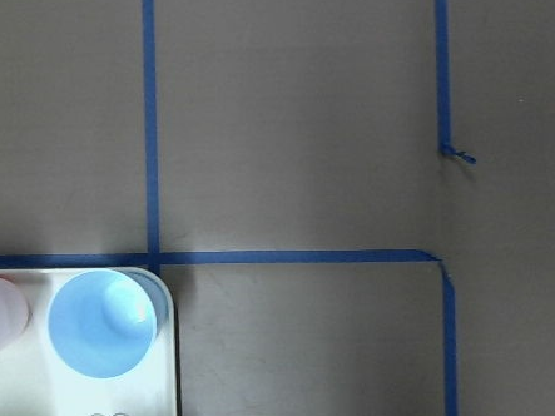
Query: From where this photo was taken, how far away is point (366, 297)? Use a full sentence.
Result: The photo places point (366, 297) at a depth of 471 millimetres.
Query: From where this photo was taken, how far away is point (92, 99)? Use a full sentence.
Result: The photo places point (92, 99) at a depth of 480 millimetres.
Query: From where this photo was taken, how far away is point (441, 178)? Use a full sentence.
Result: The photo places point (441, 178) at a depth of 474 millimetres.
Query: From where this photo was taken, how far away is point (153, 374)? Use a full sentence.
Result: The photo places point (153, 374) at a depth of 469 millimetres.
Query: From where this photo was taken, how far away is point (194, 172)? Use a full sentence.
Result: The photo places point (194, 172) at a depth of 477 millimetres.
